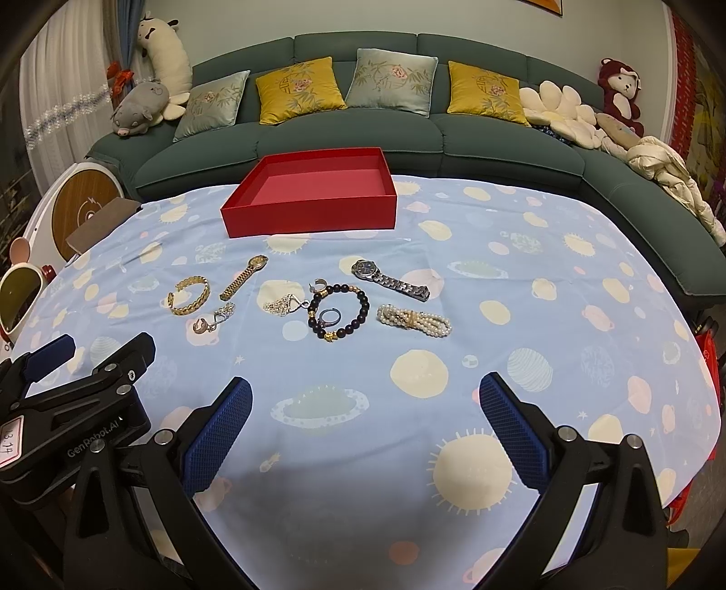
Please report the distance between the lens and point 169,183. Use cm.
96.2
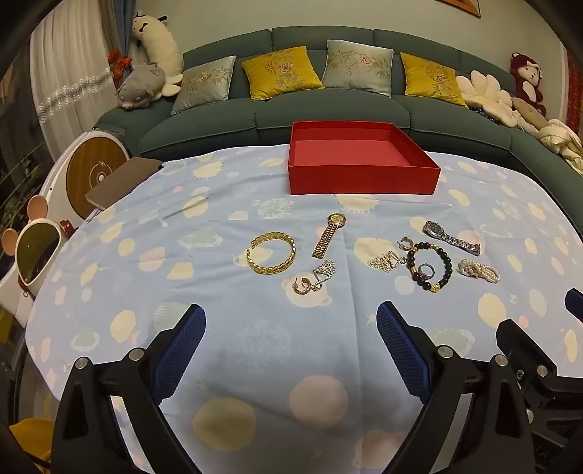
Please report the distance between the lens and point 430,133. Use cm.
80.3
